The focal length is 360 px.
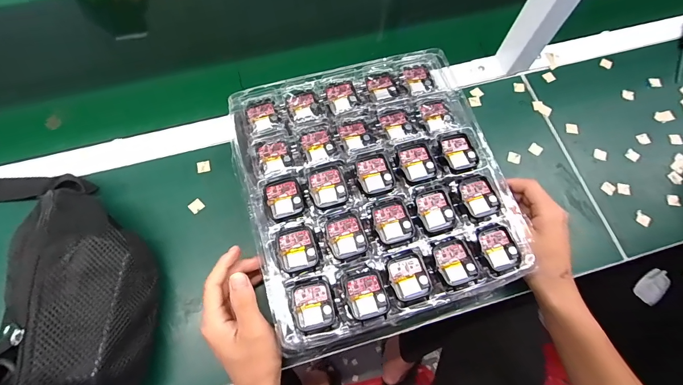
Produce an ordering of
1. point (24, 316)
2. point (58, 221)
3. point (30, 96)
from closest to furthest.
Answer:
1. point (24, 316)
2. point (58, 221)
3. point (30, 96)

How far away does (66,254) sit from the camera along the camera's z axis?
34.6 cm

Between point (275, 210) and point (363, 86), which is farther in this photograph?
point (363, 86)

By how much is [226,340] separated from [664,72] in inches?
29.67

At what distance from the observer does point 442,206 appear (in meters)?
0.372

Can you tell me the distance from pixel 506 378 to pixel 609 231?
11.48 inches

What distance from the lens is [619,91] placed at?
560 millimetres

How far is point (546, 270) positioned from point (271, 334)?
301 mm

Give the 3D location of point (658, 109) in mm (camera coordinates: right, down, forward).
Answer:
(490, -128, 549)

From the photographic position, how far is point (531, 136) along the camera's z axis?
0.519m

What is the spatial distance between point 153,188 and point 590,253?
593mm

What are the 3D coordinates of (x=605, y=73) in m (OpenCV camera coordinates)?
(0.426, -0.191, 0.573)

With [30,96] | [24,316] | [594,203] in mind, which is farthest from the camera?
[30,96]

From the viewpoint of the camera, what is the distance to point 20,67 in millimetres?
1599

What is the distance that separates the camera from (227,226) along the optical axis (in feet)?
1.535

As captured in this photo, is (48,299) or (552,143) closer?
(48,299)

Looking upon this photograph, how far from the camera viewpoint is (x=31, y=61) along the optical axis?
1640 mm

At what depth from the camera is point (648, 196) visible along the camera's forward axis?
49.2 cm

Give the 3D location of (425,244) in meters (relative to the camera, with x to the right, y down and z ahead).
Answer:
(0.084, 0.052, 0.357)

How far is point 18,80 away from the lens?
1.617 m

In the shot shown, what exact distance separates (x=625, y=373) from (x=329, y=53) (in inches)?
36.18

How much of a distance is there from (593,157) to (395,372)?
65.6 cm

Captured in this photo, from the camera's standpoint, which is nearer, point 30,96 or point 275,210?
point 275,210
